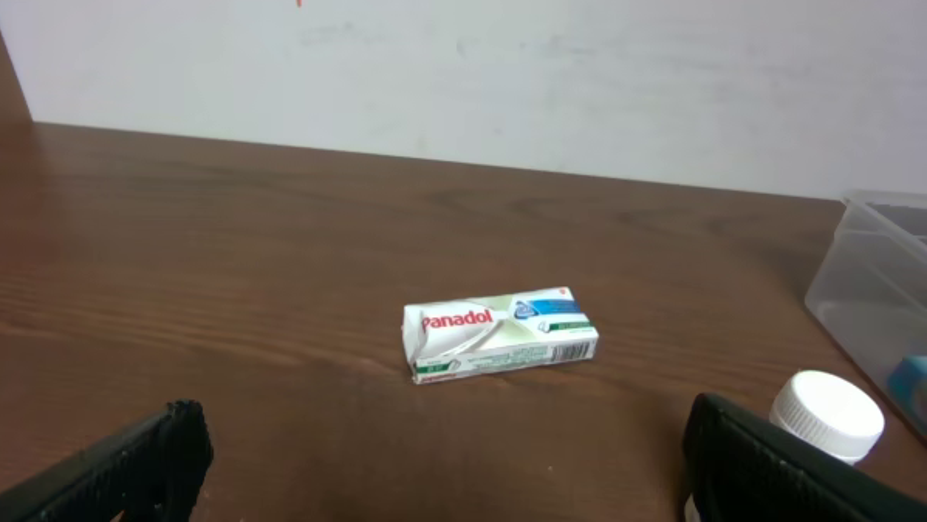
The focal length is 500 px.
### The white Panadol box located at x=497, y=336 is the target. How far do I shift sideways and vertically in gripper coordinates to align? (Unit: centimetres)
right: 3.9 and down: 12.0

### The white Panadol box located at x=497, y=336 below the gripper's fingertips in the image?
no

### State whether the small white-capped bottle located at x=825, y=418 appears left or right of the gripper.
right

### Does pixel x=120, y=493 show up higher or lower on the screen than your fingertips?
lower

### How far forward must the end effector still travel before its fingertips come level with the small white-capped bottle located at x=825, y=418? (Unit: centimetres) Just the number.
5.8

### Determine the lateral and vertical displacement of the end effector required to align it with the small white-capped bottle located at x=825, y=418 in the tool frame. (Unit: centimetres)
right: 13.6 and down: 5.8

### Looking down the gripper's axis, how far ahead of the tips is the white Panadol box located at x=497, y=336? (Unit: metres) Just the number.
0.189

